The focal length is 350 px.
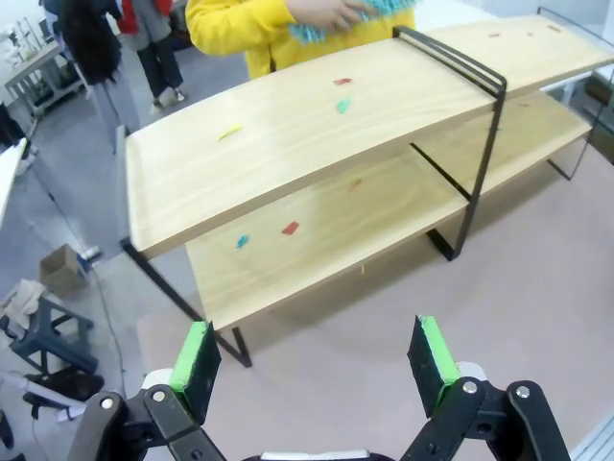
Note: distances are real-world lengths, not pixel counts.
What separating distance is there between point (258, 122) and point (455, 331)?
43.6cm

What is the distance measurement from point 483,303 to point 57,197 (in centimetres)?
301.4

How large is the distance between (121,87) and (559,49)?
252.9cm

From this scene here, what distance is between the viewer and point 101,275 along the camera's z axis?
1.770 metres

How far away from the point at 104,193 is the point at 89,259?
61.4cm

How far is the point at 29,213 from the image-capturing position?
228.2 centimetres

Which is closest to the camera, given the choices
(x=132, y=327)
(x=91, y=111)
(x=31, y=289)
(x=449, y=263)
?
(x=449, y=263)

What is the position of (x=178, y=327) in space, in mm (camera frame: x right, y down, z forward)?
(-239, 166, 598)

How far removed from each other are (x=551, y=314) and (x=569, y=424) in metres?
0.202

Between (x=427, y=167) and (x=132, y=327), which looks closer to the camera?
(x=427, y=167)

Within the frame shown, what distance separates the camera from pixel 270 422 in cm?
48.3

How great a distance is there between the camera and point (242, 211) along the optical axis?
0.966 feet

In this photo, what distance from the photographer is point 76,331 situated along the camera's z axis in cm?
150.7

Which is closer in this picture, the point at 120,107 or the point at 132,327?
the point at 132,327

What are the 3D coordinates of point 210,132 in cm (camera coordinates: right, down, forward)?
(-10.6, -11.2, 35.5)

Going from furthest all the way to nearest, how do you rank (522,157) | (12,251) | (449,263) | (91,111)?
(91,111) > (12,251) > (449,263) > (522,157)

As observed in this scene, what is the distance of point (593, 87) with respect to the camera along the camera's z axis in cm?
216.9

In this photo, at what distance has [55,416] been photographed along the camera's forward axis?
130.5 centimetres

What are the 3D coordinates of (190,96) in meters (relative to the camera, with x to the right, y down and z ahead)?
(-1.034, -1.220, 2.770)

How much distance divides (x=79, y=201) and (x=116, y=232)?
656mm

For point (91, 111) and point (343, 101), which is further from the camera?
point (91, 111)

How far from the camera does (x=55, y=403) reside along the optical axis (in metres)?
1.276

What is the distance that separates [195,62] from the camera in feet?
10.542
